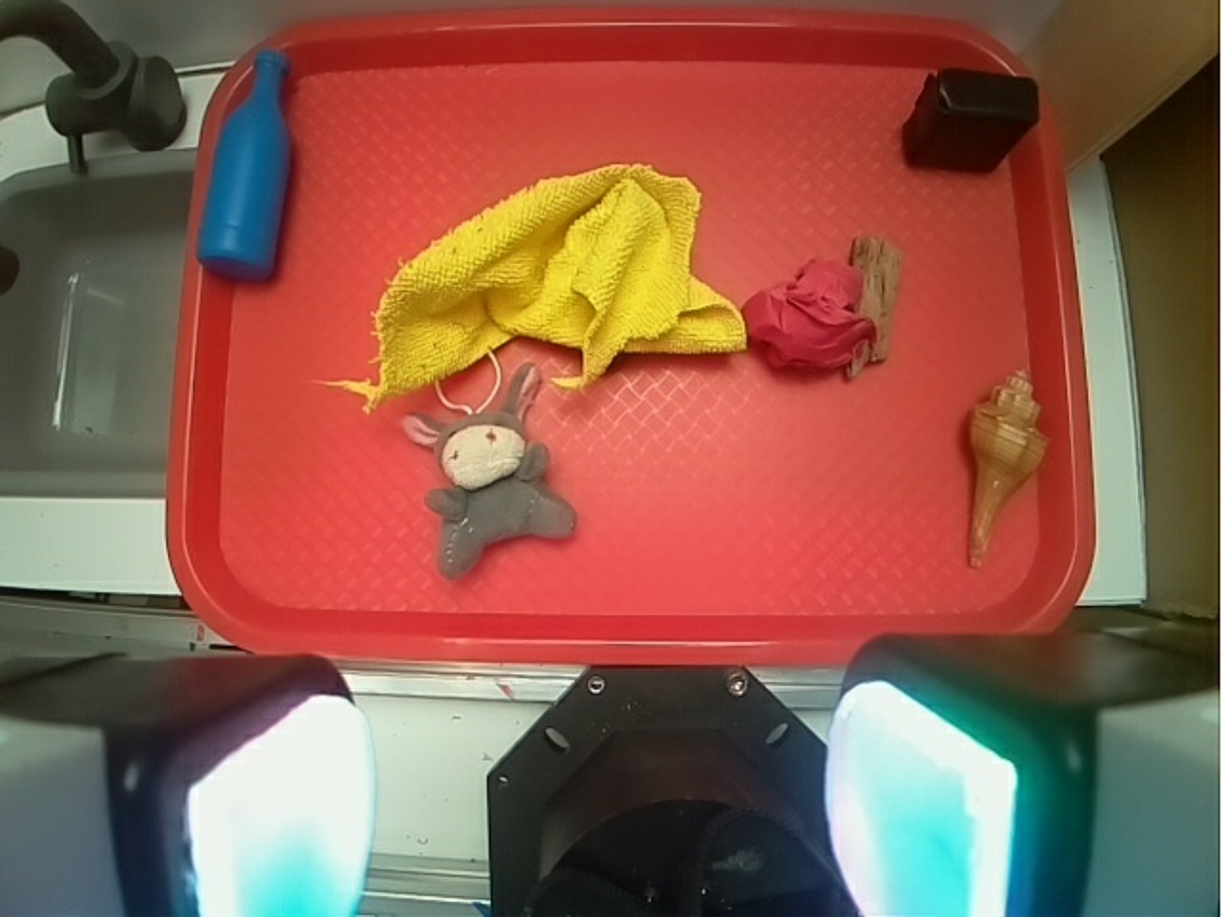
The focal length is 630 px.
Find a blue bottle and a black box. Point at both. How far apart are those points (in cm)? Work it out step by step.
Blue bottle: at (249, 163), depth ≈ 28.2 cm
Black box: at (972, 119), depth ≈ 25.9 cm
Difference across the image ≈ 32.6 cm
Depth difference = 28.2 − 25.9 = 2.3 cm
Total distance = √(difference across the image² + depth difference²) = √(32.6² + 2.3²) = 32.7 cm
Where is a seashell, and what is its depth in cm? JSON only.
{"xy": [999, 459], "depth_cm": 26.5}
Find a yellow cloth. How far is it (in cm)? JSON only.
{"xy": [556, 277], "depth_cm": 27.9}
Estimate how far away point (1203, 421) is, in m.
0.25
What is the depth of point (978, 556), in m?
0.27
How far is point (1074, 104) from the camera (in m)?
0.28
